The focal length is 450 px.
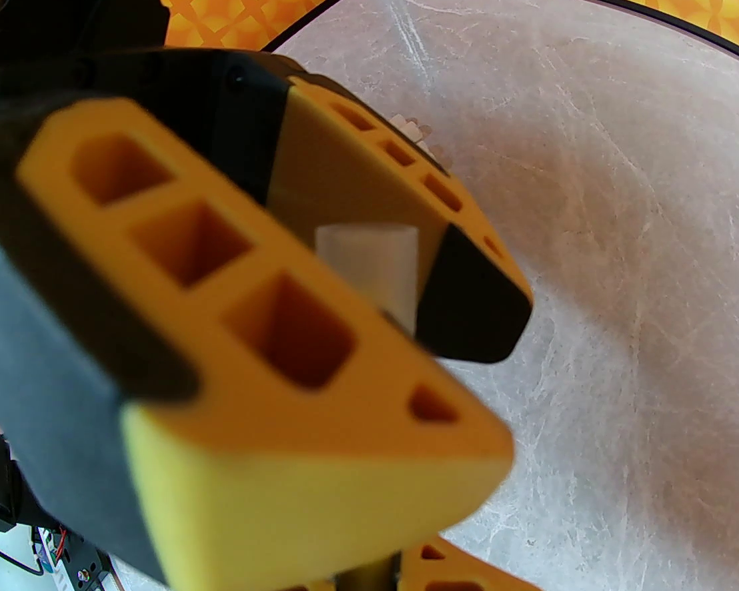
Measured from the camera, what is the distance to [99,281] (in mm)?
26

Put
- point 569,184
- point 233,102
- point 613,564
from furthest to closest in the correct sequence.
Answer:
point 569,184
point 613,564
point 233,102

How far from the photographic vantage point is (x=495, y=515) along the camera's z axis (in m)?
0.20

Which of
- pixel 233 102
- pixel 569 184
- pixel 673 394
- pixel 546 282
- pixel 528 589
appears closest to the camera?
pixel 528 589

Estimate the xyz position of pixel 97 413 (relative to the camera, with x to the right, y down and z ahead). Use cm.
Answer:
(-1.8, 0.8, 2.5)

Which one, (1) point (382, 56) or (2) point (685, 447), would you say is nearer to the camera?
(2) point (685, 447)

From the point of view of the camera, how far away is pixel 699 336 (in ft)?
0.64

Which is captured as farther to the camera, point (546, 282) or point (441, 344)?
point (546, 282)

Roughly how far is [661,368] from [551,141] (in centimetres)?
17.6

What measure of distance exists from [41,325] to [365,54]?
47.9 centimetres

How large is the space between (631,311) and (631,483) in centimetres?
9.4

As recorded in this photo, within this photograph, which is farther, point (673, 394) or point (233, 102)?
point (673, 394)

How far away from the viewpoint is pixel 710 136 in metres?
0.24

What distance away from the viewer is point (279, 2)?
53.0 cm

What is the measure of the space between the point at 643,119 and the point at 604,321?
17.0 centimetres

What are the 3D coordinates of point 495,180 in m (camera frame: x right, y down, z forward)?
(0.087, -0.079, 0.292)

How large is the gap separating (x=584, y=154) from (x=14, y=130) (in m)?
0.32

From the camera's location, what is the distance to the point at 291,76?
84 millimetres

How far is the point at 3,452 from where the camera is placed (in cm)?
25.7

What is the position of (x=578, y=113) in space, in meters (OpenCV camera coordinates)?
(0.159, -0.139, 0.290)

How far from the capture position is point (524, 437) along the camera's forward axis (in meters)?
0.21

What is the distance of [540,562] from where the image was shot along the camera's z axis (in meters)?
0.18

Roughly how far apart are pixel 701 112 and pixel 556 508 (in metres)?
0.30
